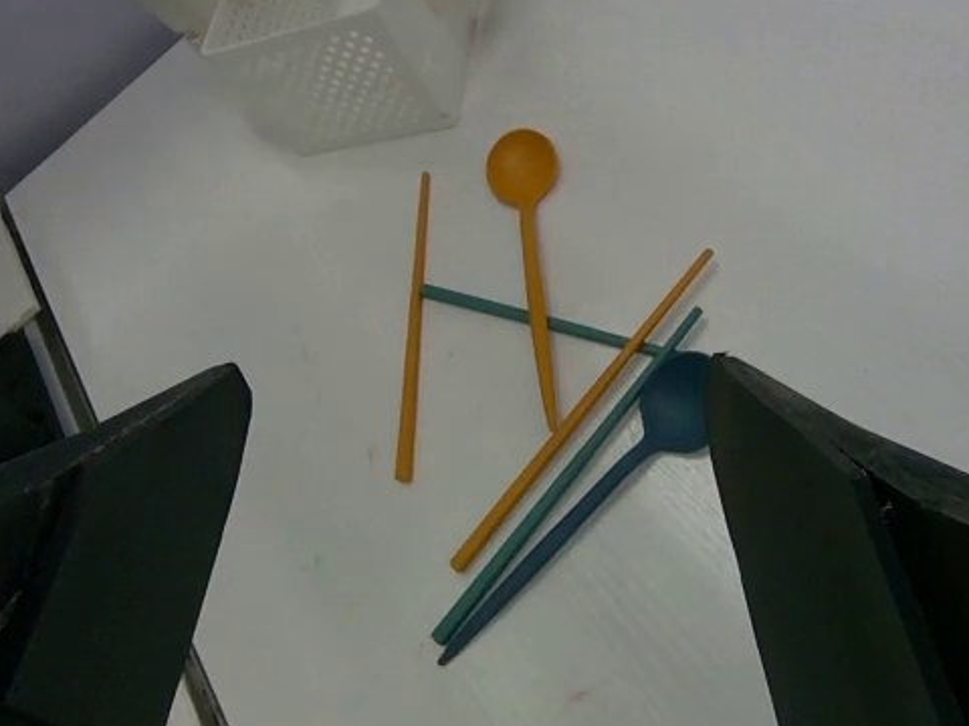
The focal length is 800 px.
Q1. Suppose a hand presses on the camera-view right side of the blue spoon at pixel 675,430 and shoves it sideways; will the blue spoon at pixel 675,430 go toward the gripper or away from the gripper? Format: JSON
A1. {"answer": "toward the gripper"}

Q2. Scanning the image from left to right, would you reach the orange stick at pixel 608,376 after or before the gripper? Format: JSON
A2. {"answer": "after"}

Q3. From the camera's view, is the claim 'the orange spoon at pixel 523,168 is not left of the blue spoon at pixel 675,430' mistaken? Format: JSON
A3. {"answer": "yes"}

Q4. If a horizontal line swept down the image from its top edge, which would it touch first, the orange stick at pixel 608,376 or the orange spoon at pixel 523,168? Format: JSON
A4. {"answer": "the orange spoon"}

